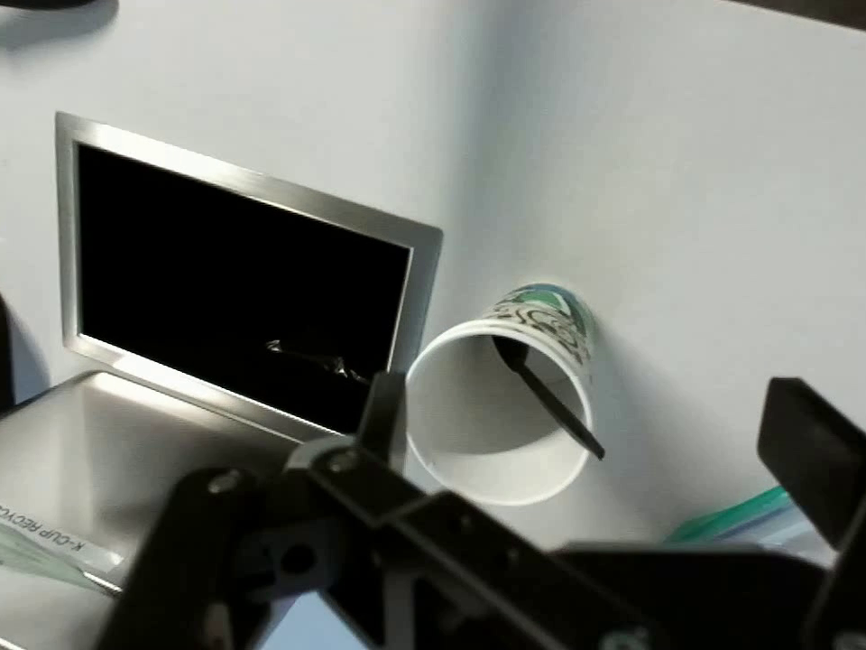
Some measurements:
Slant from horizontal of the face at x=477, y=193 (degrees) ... 0
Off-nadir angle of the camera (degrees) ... 29
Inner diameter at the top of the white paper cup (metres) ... 0.082
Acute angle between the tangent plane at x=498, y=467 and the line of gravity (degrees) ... 5
